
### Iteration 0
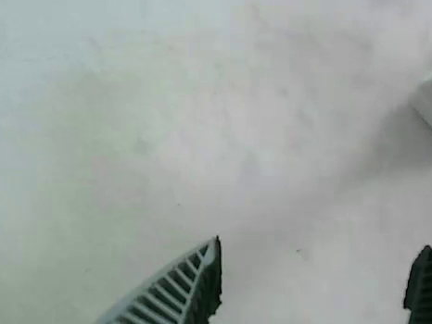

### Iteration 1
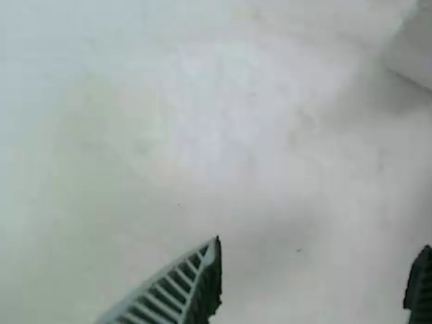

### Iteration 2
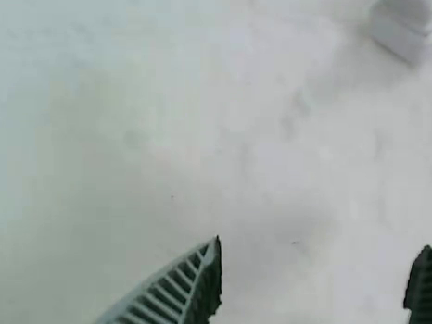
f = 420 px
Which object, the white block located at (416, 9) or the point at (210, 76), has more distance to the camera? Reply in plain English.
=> The point at (210, 76), I'd say.
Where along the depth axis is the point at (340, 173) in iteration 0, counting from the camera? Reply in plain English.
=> Approximately 17.3 cm.
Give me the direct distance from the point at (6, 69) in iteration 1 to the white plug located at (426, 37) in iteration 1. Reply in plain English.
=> approx 21.6 cm
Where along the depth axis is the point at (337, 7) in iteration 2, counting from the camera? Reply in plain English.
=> Its depth is about 18.6 cm.
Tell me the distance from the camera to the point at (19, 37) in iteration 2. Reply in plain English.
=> Its depth is about 23.8 cm.
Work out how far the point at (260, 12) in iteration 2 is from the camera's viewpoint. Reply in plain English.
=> Close to 19.7 cm.
